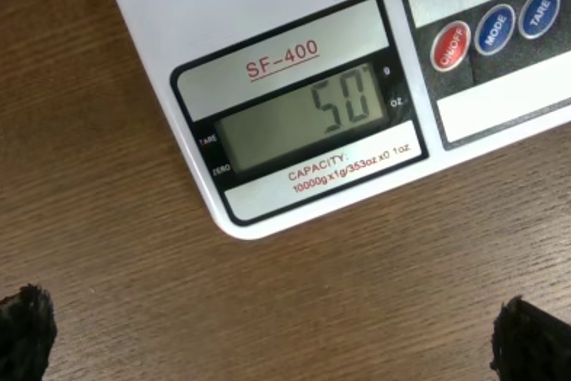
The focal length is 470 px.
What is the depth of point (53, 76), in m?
0.165
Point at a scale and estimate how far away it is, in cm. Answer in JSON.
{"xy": [377, 31], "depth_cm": 14.4}
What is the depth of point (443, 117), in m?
0.153
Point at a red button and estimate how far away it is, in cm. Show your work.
Location: (454, 38)
Edges: (438, 70), (462, 22)
Size in pixels = sqrt((462 - 438)^2 + (70 - 22)^2) = 54 px
True size ≈ 1.6 cm
Depth = focal length * true size / size in pixels = 470 * 1.6 / 54 = 13.9 cm
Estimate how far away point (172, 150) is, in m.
0.170
